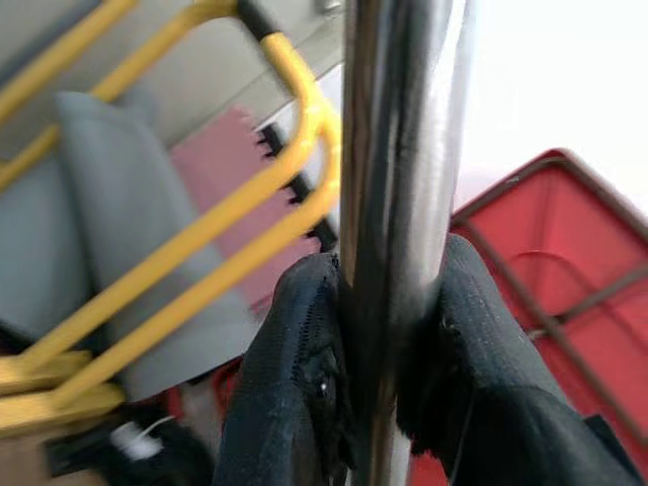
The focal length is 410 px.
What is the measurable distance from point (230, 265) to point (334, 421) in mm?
572

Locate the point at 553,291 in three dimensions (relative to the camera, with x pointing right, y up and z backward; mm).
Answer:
(390, -91, -704)

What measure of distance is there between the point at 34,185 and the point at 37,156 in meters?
0.09

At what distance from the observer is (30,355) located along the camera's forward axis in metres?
0.67

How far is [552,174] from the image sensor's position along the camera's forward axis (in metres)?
0.80

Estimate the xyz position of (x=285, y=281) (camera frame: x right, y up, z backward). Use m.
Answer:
(-0.007, -0.008, -0.076)

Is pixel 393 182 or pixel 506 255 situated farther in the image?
pixel 506 255

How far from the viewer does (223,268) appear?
2.029 ft

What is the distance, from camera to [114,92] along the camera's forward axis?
2.734 feet

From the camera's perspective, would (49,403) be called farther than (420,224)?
Yes

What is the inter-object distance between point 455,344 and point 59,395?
80.9cm

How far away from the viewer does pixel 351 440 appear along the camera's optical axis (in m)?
0.07

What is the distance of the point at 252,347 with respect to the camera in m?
0.07

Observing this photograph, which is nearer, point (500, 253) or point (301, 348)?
point (301, 348)

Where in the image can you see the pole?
(399,152)

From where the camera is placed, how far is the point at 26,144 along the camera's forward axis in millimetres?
954

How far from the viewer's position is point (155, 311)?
27.31 inches
